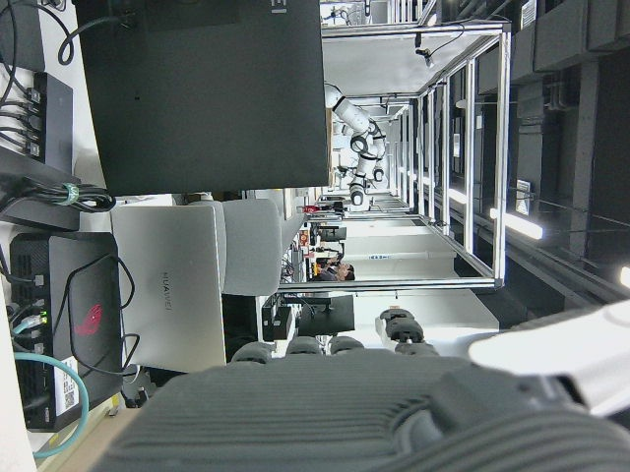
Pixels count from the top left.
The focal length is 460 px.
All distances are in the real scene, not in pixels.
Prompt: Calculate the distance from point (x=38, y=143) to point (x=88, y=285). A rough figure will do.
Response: Close to 21cm.

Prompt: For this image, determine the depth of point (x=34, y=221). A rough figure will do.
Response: Around 59cm.

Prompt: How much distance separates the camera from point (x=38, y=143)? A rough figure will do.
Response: About 63cm.

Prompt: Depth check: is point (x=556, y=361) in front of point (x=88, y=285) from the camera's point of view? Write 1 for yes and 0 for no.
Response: 1

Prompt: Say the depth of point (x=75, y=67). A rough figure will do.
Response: 71cm from the camera.

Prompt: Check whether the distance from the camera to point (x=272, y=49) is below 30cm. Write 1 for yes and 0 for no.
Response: 0

